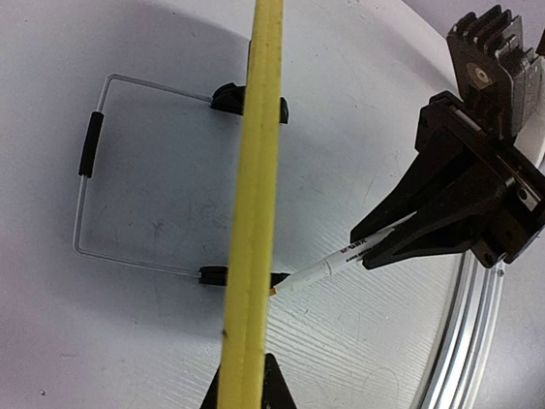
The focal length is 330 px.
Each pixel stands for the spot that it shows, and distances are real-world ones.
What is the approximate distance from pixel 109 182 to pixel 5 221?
0.09 m

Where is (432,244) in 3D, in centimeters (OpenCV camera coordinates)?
(9.3, 2.3, 17.6)

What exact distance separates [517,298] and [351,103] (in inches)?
15.15

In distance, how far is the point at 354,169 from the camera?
0.34m

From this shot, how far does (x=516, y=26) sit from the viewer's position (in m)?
0.09

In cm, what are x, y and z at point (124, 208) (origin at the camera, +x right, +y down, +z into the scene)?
(-11.4, 0.4, 23.6)

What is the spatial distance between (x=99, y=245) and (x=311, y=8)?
397 mm

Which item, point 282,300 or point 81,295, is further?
point 282,300

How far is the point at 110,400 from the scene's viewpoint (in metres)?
0.19

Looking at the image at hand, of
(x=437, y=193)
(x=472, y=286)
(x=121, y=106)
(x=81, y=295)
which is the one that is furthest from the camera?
(x=472, y=286)

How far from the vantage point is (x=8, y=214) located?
19.6 cm

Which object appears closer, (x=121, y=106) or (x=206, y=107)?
(x=121, y=106)

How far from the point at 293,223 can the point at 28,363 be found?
0.816 ft

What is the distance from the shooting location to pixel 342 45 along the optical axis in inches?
15.69

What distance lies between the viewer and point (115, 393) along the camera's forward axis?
195 mm

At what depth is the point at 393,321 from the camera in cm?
30.8

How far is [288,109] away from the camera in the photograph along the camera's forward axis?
32.7 cm

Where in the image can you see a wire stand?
(90, 145)
